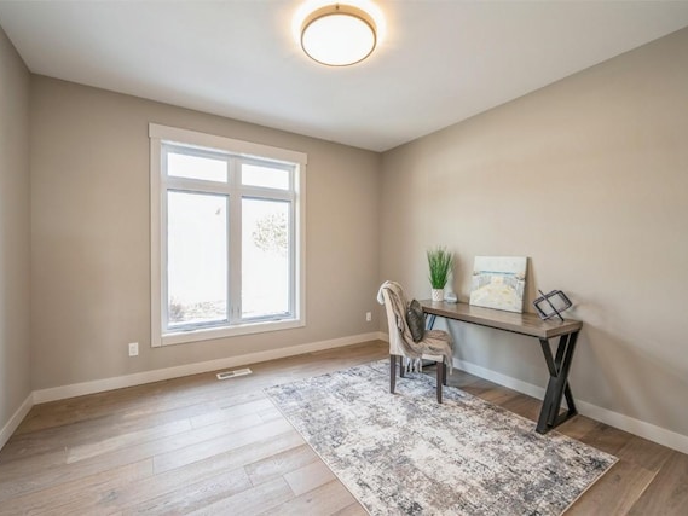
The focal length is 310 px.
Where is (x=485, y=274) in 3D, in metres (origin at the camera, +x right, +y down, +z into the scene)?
(1.38, 0.17, 3.13)

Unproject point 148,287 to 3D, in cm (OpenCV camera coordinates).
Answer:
(-187, 27, 288)

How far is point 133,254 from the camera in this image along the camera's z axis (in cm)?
280

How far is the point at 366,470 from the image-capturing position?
1.80m

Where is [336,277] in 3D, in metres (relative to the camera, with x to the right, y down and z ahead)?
(-0.11, 0.26, 4.16)

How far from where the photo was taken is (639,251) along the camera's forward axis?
226cm

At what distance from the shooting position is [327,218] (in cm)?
404

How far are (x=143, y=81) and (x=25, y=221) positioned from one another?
1.45 m

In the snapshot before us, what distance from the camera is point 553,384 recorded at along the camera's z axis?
233 centimetres

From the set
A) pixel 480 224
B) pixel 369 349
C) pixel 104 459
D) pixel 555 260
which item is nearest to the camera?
pixel 104 459

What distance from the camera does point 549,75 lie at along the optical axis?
2.57 metres

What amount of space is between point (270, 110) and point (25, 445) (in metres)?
3.21

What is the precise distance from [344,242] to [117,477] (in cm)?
316

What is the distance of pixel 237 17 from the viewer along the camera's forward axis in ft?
6.14

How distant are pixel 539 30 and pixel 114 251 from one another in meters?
3.66

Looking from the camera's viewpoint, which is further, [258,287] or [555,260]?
[258,287]

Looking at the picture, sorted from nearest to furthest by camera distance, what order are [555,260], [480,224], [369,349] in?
[555,260] → [480,224] → [369,349]

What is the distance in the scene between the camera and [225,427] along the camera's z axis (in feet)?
7.25

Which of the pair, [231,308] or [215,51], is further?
[231,308]

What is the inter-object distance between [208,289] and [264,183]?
136cm

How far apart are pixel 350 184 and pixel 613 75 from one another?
2.68 meters

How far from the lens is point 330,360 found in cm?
359

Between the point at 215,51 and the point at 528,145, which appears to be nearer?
the point at 215,51
